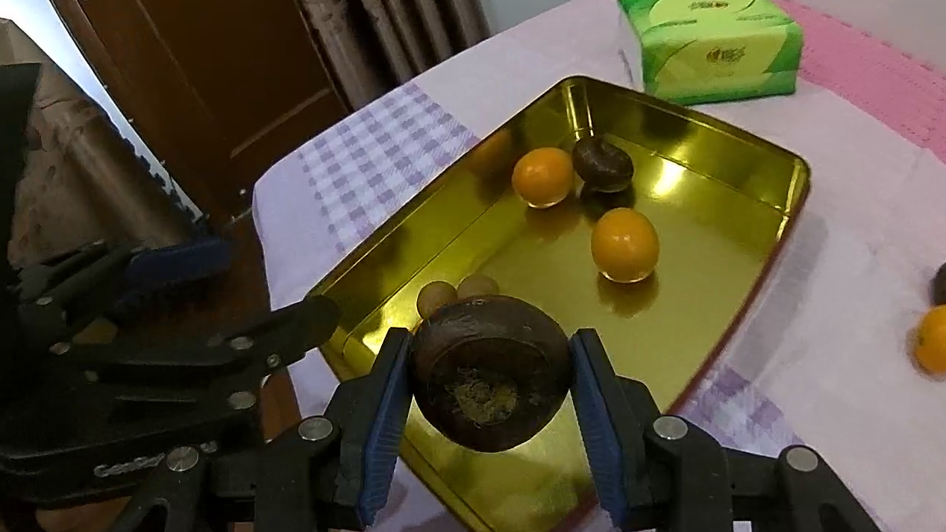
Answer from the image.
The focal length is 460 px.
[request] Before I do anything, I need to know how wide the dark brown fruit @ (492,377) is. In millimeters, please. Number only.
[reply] 38
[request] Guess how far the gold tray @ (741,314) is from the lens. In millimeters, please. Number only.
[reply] 161
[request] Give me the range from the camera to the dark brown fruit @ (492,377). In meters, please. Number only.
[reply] 0.104
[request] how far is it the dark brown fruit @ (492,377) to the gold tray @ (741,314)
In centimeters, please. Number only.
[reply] 11.5
